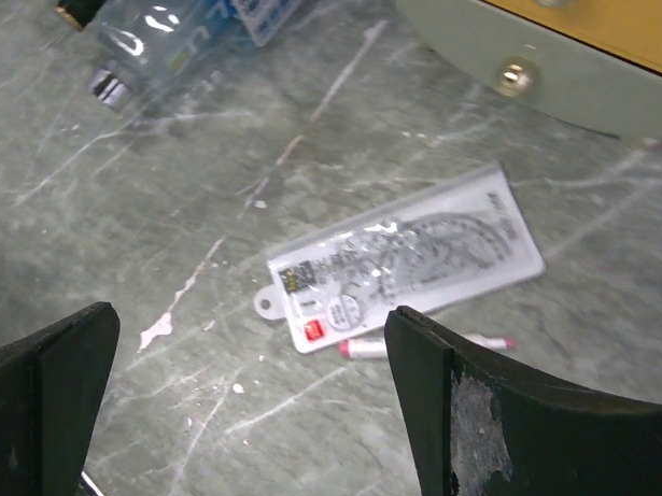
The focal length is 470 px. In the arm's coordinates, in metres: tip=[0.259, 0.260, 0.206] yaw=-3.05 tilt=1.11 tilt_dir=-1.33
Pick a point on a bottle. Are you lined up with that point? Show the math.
Bottle: at (157, 32)
Going straight down, the gripper lands at: (340, 339)
Gap right in the image ≈ -0.123 m
Gap up in the image ≈ 0.232 m
Image right, in the arm's axes = (cos(yaw), sin(yaw)) = (cos(-3.05), sin(-3.05)) = (-0.996, -0.091)
Image up, in the arm's axes = (-sin(yaw), cos(yaw)) = (0.091, -0.996)
Move = gap right × image right + gap up × image up = -0.123 × (-0.996, -0.091) + 0.232 × (0.091, -0.996) = (0.144, -0.220) m
Goal = tip + move = (0.259, 0.260) + (0.144, -0.220) = (0.403, 0.040) m
Distance to move = √(0.144² + (-0.220)²) = 0.263 m
Lined up (within 0.02 m)? 0.263 ≥ 0.02, so no
